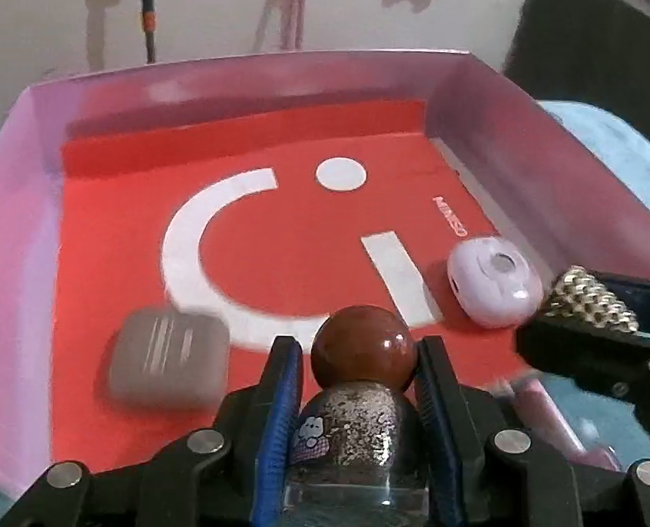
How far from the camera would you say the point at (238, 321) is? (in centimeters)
~22.1 cm.
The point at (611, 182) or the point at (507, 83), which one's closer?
The point at (611, 182).
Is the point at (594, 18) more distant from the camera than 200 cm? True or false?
False.
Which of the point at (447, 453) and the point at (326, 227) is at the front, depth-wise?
The point at (447, 453).
